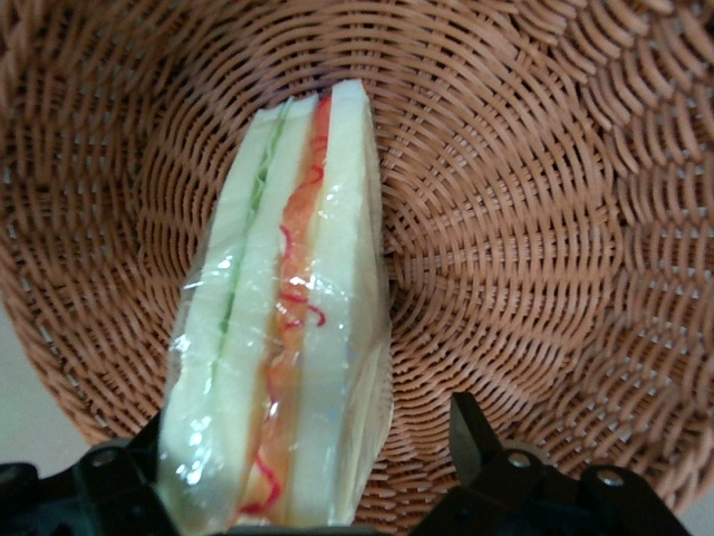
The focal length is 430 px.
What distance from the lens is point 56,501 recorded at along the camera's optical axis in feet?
0.318

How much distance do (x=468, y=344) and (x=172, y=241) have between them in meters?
0.146

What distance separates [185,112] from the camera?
18.6cm

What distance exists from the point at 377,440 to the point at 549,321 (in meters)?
0.087

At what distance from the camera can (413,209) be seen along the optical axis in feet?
0.586

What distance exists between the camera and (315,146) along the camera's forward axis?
0.140 meters

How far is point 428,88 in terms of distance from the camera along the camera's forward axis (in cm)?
16.3

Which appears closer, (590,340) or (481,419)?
(481,419)

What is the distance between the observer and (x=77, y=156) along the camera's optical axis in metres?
0.181

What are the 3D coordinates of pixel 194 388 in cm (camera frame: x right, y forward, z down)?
(-4.3, 11.3, 3.0)

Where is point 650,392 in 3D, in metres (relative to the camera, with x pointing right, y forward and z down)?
(0.108, 0.159, 0.044)

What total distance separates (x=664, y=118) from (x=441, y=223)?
0.080 metres

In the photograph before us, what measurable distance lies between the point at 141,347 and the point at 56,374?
0.037 metres

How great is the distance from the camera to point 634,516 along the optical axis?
0.087m

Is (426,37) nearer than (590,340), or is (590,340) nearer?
(426,37)

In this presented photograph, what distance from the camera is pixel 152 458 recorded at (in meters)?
0.119

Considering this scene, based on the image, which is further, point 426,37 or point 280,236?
point 426,37

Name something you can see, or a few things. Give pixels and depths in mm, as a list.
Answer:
- reddish-brown wicker basket (524,225): 172 mm
